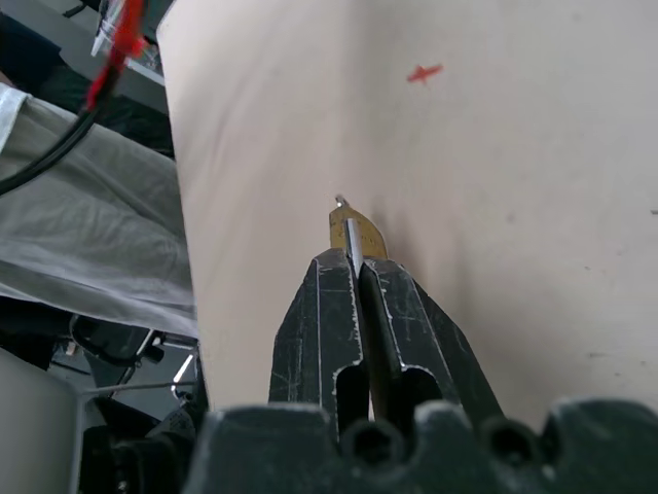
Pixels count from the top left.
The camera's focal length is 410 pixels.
### Is the distance from the camera to the surface at x=558, y=380 greater than the distance to the surface at x=366, y=146?
no

### What is the distance between the camera and the surface at x=571, y=276? In meters, please.
roughly 0.090 m

### Tell me how far into the scene the surface at x=413, y=33 sits, measured from the camera. In meters, please.
roughly 0.158 m

